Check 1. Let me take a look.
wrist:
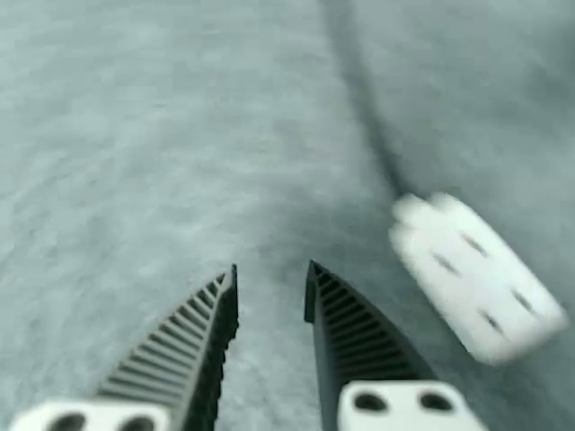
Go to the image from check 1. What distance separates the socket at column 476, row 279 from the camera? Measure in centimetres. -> 13.2 centimeters
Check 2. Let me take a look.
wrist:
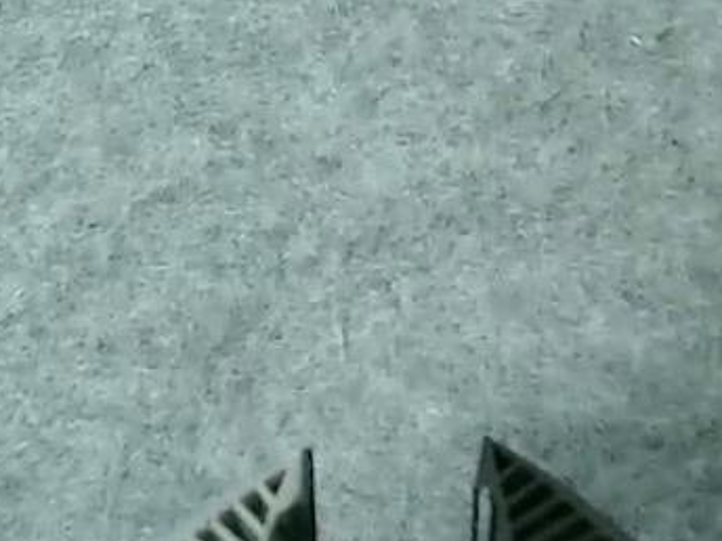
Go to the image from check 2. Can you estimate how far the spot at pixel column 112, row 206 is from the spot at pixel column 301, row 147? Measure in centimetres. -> 4.6 centimeters
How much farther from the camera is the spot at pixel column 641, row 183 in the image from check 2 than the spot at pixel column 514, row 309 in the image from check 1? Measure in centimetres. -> 7.7 centimeters
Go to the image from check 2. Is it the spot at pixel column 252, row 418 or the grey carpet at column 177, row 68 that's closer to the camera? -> the spot at pixel column 252, row 418
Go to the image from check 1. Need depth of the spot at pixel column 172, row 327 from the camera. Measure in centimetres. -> 9.8 centimeters
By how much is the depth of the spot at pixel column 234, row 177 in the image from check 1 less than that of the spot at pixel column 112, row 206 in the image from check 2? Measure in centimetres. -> 4.3 centimeters
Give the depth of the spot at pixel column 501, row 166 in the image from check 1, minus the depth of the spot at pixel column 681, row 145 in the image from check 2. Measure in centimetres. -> -4.9 centimeters
